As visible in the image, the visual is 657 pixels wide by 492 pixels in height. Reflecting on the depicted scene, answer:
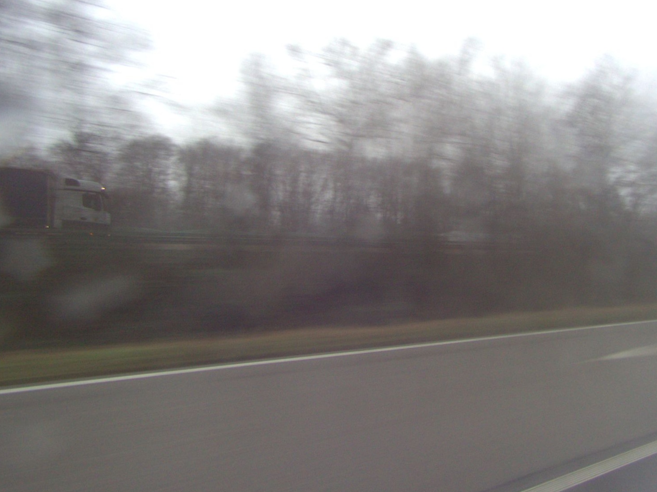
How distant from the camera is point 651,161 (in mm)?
21668

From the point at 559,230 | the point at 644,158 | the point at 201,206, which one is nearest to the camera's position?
the point at 201,206

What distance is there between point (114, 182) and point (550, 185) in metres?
15.2

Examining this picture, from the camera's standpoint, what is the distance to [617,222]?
19.6 metres

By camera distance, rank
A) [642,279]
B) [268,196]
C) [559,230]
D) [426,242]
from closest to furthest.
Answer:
[268,196]
[426,242]
[559,230]
[642,279]

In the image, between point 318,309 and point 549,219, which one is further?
point 549,219

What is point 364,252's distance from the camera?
12289 mm

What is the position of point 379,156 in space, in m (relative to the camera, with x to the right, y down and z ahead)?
(1.62, -2.75, 14.00)

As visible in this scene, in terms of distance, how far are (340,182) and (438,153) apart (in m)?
3.49

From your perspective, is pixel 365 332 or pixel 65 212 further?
pixel 65 212

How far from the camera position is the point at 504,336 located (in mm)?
7788

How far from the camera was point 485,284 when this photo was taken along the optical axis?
14290 mm

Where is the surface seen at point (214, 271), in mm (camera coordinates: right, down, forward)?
(-2615, 553, 10109)

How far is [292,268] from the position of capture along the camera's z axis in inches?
443

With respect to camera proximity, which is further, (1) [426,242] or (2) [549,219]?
(2) [549,219]

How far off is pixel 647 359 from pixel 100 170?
11161mm

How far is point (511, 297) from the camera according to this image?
14.7 m

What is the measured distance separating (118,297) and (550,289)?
46.5 ft

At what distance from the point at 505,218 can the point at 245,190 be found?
31.5 ft

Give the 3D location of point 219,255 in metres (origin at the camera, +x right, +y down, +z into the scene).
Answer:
(-2.82, 0.24, 11.38)

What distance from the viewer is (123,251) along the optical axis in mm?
9707

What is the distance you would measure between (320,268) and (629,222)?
615 inches

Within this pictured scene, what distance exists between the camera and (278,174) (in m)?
12.9
